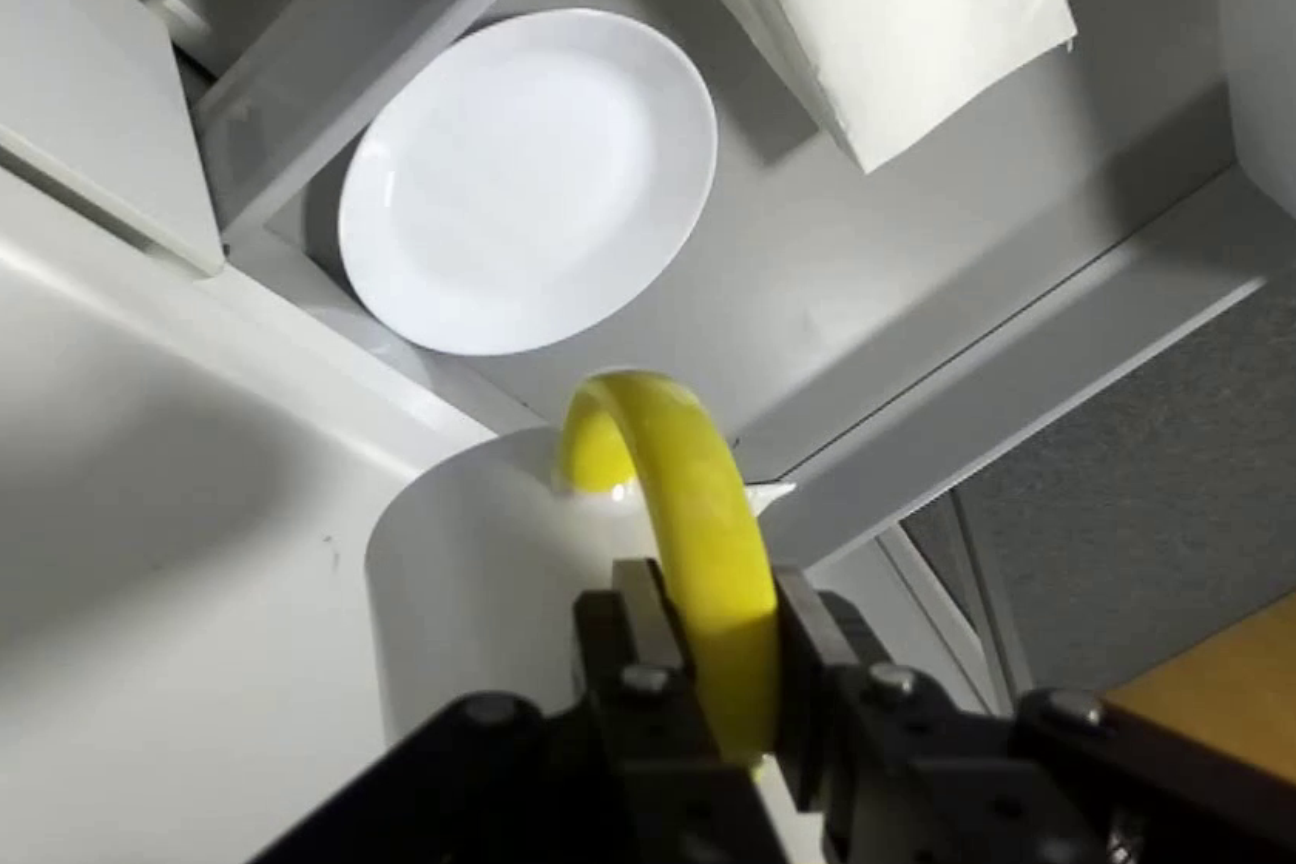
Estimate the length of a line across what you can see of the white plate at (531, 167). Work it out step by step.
Real size ≈ 18.4 cm
Edge pixels: (387, 325), (670, 42)
Size in the image = √((670 - 387)² + (325 - 42)²) = 400 px
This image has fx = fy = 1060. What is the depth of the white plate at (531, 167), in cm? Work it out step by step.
Depth = focal length × real size / size in the image = 1060 × 18.4 / 400 = 48.8 cm
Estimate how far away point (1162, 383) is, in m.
2.411
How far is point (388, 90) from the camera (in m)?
0.380
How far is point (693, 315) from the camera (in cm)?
63.1
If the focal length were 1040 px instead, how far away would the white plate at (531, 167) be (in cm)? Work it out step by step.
Depth = focal length × real size / size in the image = 1040 × 18.4 / 400 = 47.8 cm
